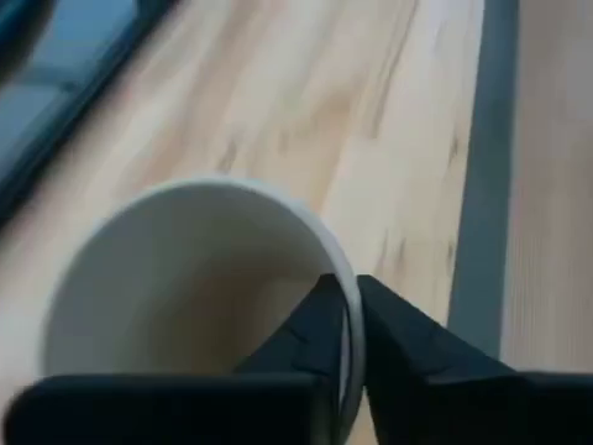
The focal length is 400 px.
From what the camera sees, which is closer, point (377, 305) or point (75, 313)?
point (377, 305)

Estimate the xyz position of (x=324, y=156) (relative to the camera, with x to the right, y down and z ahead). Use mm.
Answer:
(20, -46, 277)

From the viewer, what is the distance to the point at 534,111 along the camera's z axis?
257mm

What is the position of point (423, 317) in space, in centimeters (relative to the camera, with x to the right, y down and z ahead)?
(2.5, 1.9, 7.8)

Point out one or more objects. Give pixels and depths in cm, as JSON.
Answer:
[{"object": "white paper cup", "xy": [188, 284], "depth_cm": 14.3}]

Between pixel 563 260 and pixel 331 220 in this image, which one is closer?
pixel 563 260

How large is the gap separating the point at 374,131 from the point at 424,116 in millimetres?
36

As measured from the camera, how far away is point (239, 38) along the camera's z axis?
373 millimetres

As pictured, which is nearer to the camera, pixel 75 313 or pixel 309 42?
pixel 75 313

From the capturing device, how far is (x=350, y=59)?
324 mm

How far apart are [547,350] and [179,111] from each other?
30.5 cm

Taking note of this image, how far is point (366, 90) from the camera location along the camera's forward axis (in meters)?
0.301

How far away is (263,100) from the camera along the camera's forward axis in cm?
32.1

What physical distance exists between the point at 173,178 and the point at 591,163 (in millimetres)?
274

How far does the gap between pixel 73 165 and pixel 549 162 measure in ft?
1.138

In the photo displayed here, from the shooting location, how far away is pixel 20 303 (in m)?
0.271

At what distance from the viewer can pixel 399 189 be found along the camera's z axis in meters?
0.249

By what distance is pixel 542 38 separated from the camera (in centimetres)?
28.9
